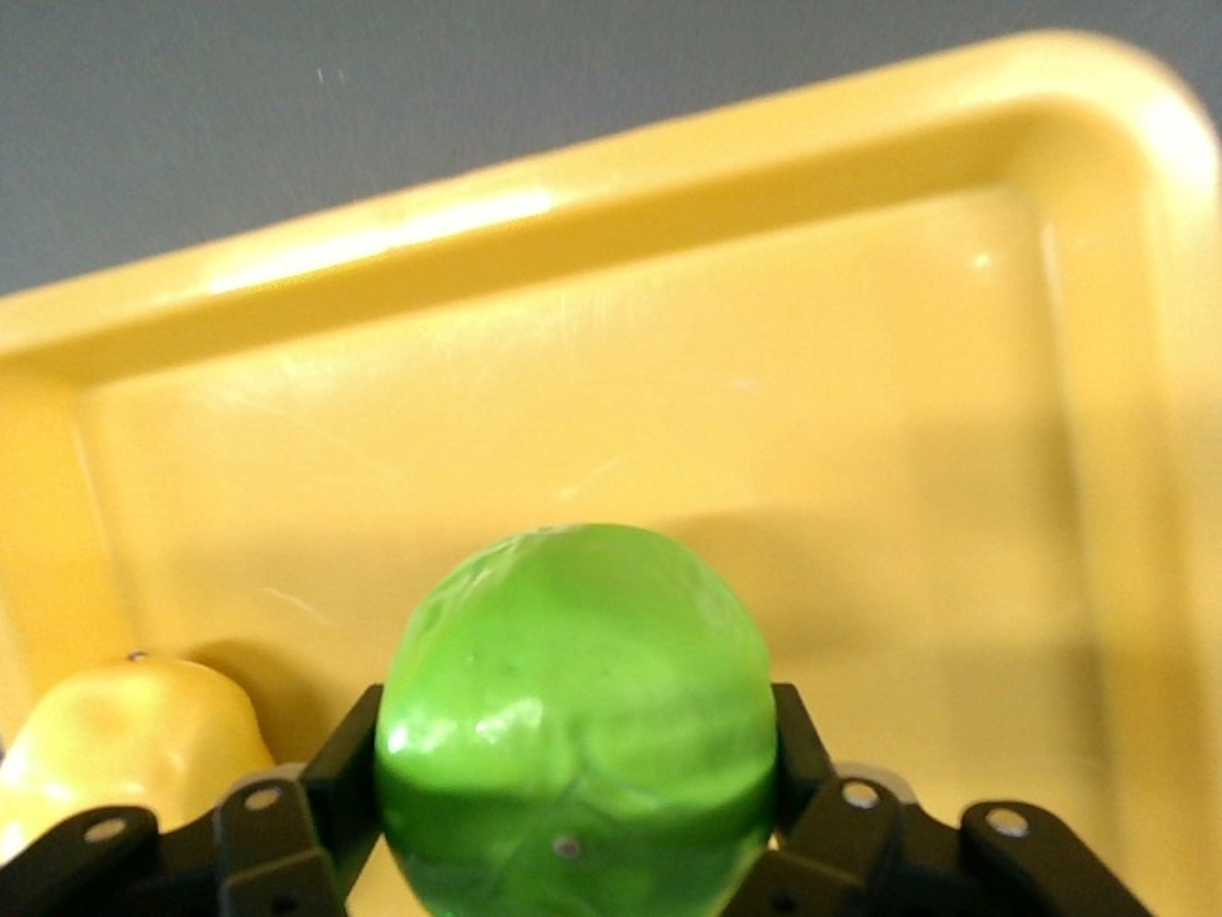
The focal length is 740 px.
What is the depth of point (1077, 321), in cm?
17.4
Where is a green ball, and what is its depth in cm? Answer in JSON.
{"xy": [575, 759], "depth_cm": 11.5}
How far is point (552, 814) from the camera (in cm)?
11.4
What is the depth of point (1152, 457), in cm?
16.1
